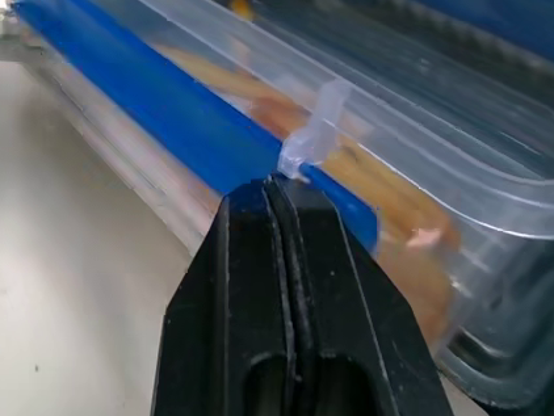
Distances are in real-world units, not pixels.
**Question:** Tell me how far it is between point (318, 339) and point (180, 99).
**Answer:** In the real scene, point (318, 339) and point (180, 99) are separated by 85 millimetres, point to point.

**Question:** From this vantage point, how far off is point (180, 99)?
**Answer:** Point (180, 99) is at a depth of 129 millimetres.

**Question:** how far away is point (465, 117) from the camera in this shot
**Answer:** Point (465, 117) appears at a camera distance of 244 millimetres.

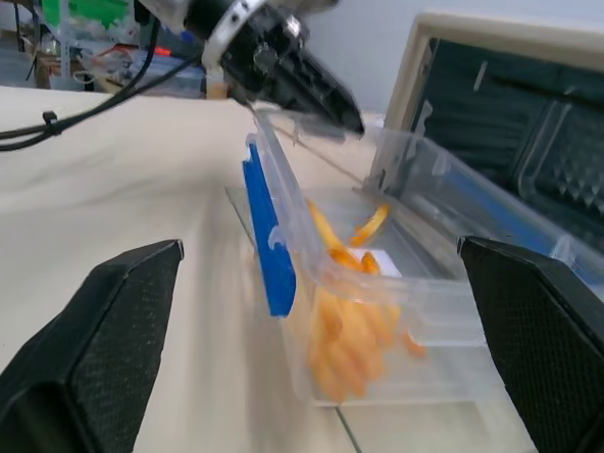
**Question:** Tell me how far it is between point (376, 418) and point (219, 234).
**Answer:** In the real scene, point (376, 418) and point (219, 234) are separated by 195 millimetres, point to point.

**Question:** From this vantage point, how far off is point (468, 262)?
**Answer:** Point (468, 262) is at a depth of 102 millimetres.

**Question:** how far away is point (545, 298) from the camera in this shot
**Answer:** Point (545, 298) appears at a camera distance of 66 millimetres.

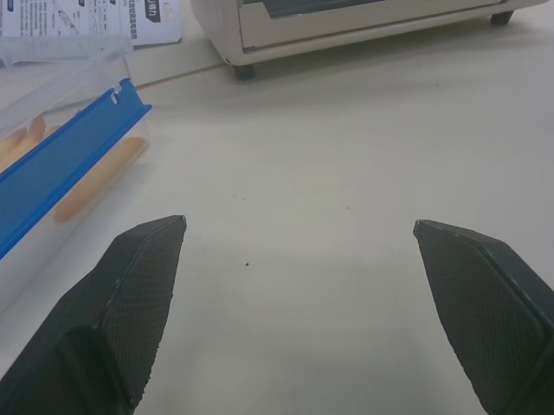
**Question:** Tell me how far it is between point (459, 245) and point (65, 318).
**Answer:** In the real scene, point (459, 245) and point (65, 318) are separated by 82 millimetres, point to point.

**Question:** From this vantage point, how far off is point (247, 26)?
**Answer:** Point (247, 26) is at a depth of 248 millimetres.

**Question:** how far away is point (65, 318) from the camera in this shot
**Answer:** Point (65, 318) appears at a camera distance of 58 millimetres.

